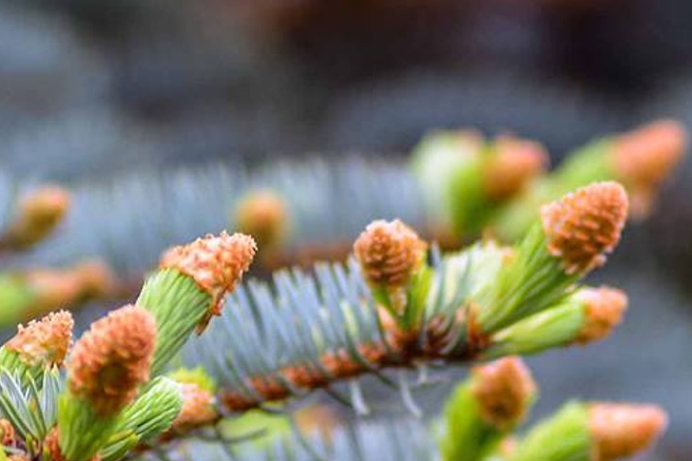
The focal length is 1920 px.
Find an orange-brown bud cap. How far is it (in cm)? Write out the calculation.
Position in the image: (112, 359)
Opposite edges: (88, 405), (141, 308)
Span in the image = sqrt((141 - 88)**2 + (405 - 308)**2) = 111 px
Real span ~ 1.2 cm
Depth = focal length * real span / span in the image = 1920 * 1.2 / 111 = 20.8 cm
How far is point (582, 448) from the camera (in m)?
0.275
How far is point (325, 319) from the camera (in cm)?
26.3
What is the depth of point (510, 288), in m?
0.250
